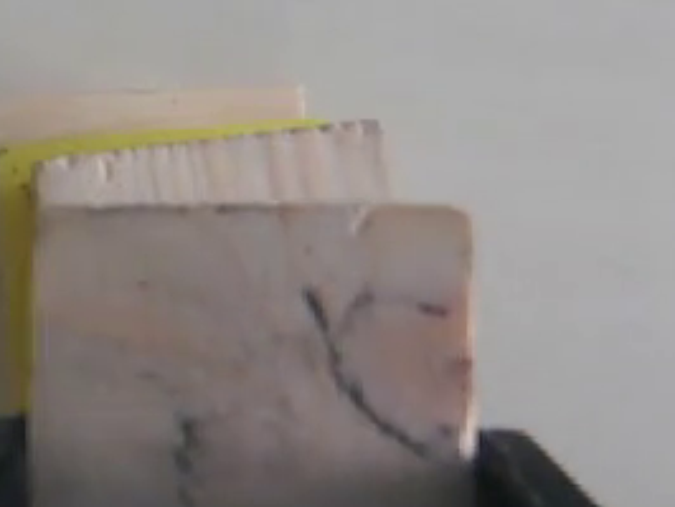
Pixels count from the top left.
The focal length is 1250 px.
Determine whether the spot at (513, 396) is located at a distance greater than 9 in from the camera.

Yes.

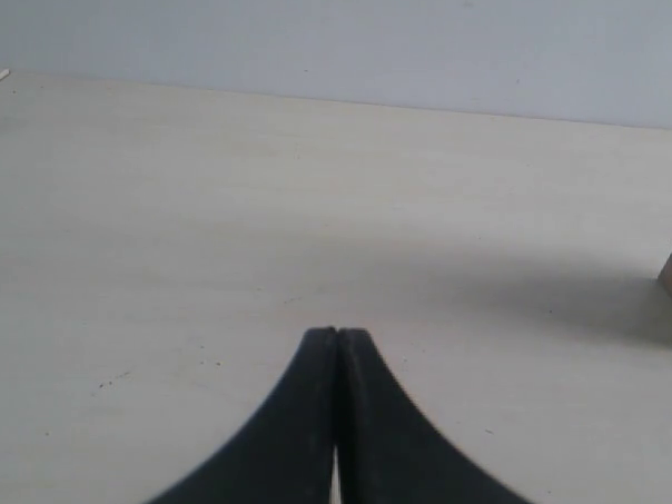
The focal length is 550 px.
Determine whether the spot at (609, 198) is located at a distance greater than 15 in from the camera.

Yes.

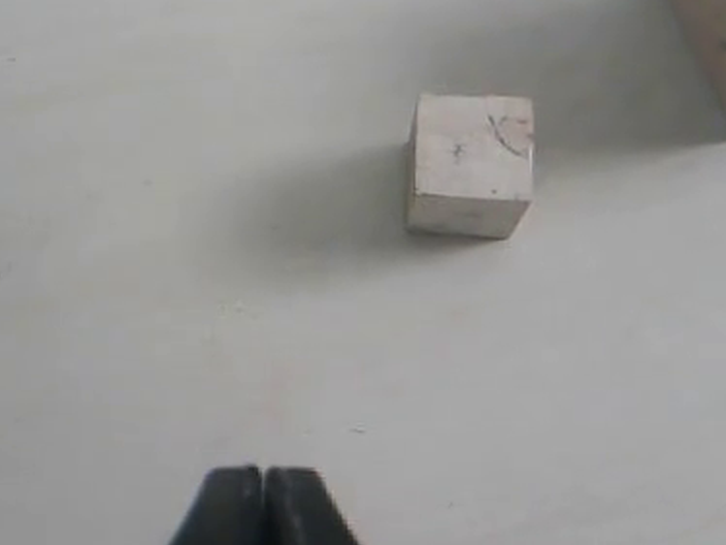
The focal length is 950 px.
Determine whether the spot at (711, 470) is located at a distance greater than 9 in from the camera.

Yes.

